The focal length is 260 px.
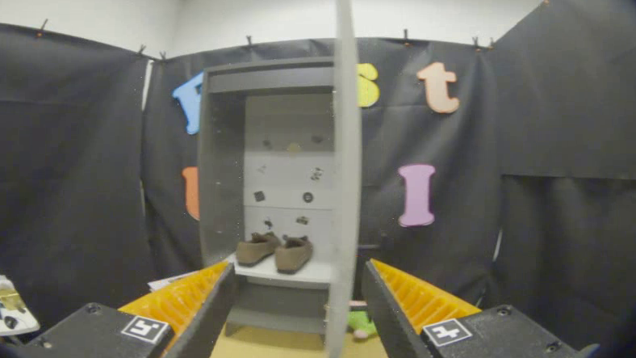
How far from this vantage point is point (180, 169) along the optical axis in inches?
47.62

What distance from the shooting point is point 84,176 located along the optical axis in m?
0.860

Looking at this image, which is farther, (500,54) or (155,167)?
(155,167)

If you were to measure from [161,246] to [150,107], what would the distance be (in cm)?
88.4

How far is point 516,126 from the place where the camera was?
0.870 m

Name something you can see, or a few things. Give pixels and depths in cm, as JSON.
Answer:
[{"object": "grey shoe cabinet", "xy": [222, 175], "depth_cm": 75.2}]

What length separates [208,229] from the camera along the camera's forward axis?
662 mm

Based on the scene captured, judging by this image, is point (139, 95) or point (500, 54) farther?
point (139, 95)

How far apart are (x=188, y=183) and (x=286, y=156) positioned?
2.012 ft

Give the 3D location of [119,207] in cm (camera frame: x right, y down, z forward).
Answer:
(-98.5, 17.4, 104.9)

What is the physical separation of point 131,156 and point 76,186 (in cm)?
37.2

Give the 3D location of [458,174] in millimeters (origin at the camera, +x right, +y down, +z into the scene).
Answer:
(631, -16, 1073)

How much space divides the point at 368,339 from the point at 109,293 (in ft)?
4.044

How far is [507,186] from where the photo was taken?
976 mm

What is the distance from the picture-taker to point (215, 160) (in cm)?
70.5

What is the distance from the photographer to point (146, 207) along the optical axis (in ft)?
3.962

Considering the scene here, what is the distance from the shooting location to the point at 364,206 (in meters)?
1.124

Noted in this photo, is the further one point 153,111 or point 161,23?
point 161,23
